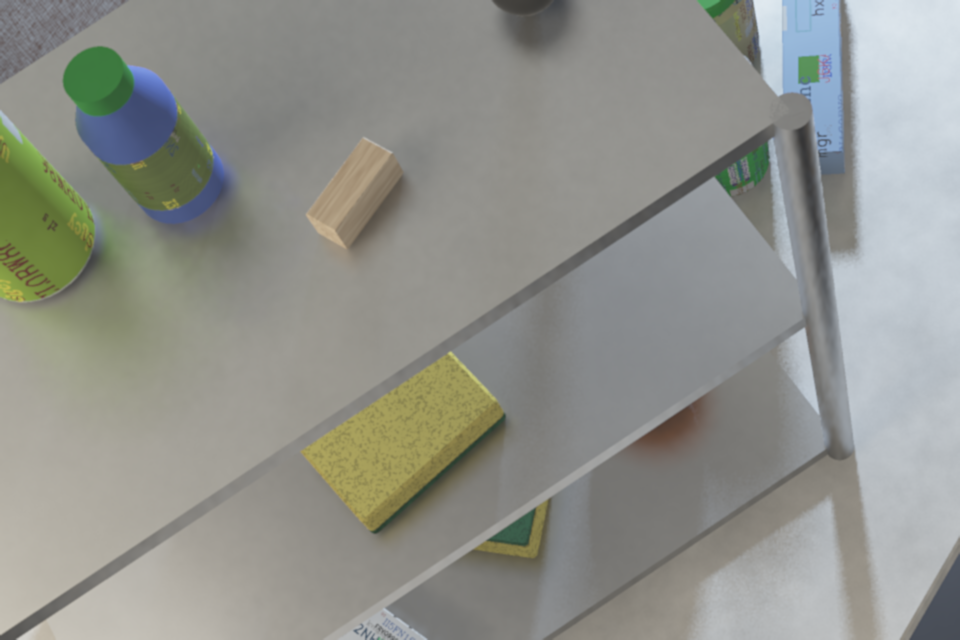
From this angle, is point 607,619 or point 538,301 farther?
point 607,619

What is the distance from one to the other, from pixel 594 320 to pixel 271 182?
0.880ft

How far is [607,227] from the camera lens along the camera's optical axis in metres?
0.869

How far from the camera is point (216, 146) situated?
0.938 metres

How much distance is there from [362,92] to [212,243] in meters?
0.109

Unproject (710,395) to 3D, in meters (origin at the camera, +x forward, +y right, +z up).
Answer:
(1.329, 0.168, -0.055)

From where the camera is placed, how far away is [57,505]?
877mm

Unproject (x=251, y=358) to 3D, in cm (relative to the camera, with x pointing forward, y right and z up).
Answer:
(88.5, -11.1, -1.9)

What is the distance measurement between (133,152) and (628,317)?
36.4 centimetres

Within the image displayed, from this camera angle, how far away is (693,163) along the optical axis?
2.862 ft

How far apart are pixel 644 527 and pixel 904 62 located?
0.424 meters

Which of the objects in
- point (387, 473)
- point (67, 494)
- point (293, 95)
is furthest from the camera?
point (387, 473)

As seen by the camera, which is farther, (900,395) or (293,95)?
(900,395)

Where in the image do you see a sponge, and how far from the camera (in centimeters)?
(405,441), 108.0 centimeters

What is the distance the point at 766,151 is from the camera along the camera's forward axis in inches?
54.42

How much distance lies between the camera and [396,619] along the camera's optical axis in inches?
50.24

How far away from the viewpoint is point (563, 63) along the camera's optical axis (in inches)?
35.86

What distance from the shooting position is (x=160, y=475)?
2.857ft
